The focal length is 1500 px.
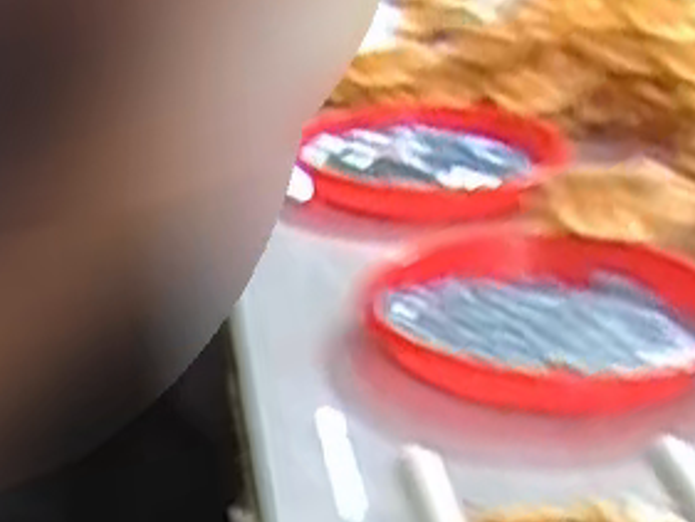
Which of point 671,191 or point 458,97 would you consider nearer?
point 671,191

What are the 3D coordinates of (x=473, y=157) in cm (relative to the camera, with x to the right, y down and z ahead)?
(9.4, -7.8, 113.5)

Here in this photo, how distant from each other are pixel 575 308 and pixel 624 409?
118 millimetres

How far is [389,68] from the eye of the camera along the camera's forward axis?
1.247 metres

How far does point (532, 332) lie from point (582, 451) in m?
0.124

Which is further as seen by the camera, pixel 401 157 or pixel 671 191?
pixel 401 157

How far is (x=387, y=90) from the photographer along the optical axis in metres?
1.247

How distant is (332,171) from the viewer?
43.42 inches

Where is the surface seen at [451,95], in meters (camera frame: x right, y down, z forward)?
(0.084, -0.134, 1.230)

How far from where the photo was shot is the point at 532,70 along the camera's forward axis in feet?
4.149

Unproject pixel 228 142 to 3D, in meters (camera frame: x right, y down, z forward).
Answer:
(-0.116, -0.116, 1.469)

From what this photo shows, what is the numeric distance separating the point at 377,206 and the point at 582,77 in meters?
0.299

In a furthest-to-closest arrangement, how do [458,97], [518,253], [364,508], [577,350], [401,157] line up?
1. [458,97]
2. [401,157]
3. [518,253]
4. [577,350]
5. [364,508]

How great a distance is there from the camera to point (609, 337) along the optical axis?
2.771 ft

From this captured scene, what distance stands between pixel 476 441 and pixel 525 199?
29.1cm

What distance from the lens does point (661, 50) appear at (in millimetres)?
1168

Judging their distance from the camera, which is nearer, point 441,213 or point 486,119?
point 441,213

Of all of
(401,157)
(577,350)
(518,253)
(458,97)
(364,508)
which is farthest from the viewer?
(458,97)

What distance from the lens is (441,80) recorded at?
123.3cm

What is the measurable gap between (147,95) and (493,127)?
0.356 metres

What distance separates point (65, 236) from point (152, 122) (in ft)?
0.451

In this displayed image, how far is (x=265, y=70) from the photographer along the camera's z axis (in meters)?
1.411

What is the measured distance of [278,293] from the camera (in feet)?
2.823
